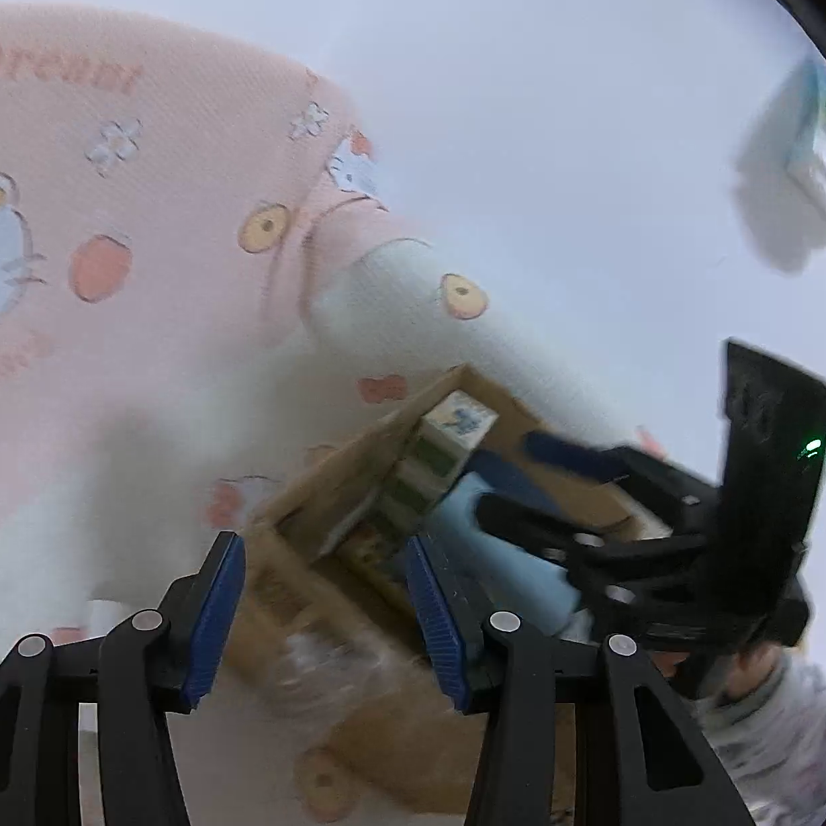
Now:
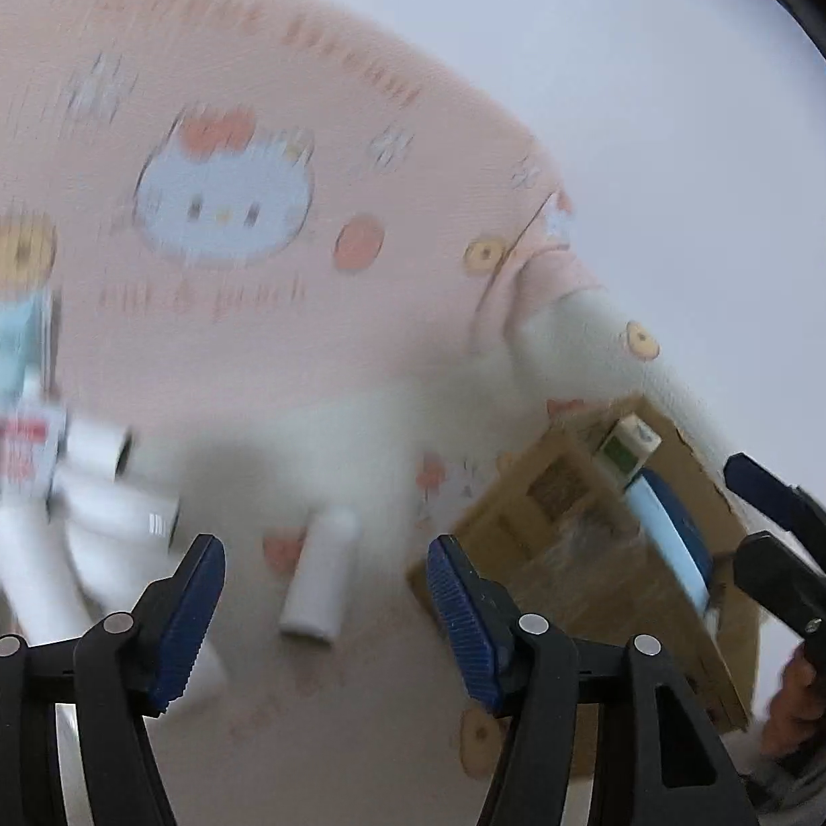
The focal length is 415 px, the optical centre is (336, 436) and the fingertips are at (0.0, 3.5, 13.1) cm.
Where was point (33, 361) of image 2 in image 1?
out of view
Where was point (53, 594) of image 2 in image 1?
out of view
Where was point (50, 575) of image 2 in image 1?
out of view
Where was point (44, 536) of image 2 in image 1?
out of view
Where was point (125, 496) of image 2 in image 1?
out of view
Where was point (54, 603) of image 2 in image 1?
out of view
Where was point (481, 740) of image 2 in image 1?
[326, 785]
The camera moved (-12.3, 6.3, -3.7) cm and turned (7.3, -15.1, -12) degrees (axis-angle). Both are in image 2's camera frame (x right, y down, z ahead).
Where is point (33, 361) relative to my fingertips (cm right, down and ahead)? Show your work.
Match in image 1: out of view, so can't triangulate
Depth by eye ≈ 24.1 cm
Right of the camera ≈ -22.2 cm
Down from the camera ≈ -5.5 cm
Offset = (right, down, depth) - fingertips = (-22.2, -5.5, 24.1) - (0.0, 3.5, 13.1) = (-22.2, -9.0, 11.0) cm
Would closing now pinch that exact spot? no
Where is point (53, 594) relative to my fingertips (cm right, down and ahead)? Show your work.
Match in image 1: out of view, so can't triangulate
Depth by eye ≈ 17.3 cm
Right of the camera ≈ -15.3 cm
Down from the camera ≈ 8.5 cm
Offset = (right, down, depth) - fingertips = (-15.3, 8.5, 17.3) - (0.0, 3.5, 13.1) = (-15.3, 5.0, 4.2) cm
Would closing now pinch that exact spot? no
